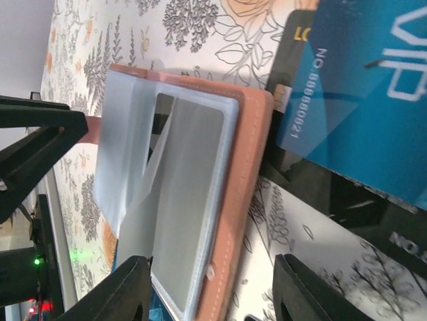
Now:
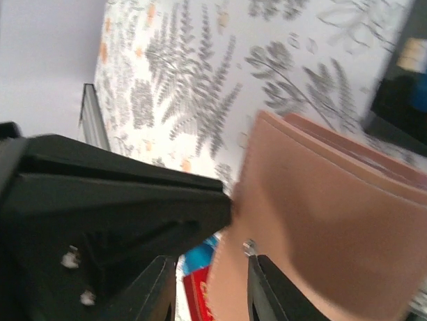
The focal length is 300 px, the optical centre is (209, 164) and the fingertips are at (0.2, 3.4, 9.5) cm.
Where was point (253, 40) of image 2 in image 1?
[167, 68]
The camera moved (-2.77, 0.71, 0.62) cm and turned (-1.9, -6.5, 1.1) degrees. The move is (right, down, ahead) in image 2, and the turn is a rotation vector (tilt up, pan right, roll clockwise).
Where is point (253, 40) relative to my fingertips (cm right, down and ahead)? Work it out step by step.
In image 1: (167, 68)
Lens distortion: small
With the camera's turn undone = (167, 68) rotated by (1.9, 6.5, -1.1) degrees = (199, 58)
Parallax in x = 199 - 253 = -54 px
Pixels from centre = 199 - 209 = -10 px
Depth = (focal length × move right - pixels from centre × move ahead) / parallax = (300 × (-2.77) - (-10) × 0.62) / (-54) = (-831 - (-6.2)) / (-54) = -824.8 / (-54) = 15.3 cm
Right of the camera = (x - centre x) × depth / focal length = (253 - 209) × 15.3 / 300 = 2.2 cm
Down from the camera = (y - centre y) × depth / focal length = (40 - 164) × 15.3 / 300 = -6.3 cm
From the fingertips = (right, down, depth) - fingertips = (2.2, -6.3, 15.3) - (0.2, 3.4, 9.5) = (2.0, -9.7, 5.8) cm
Between the fingers? no
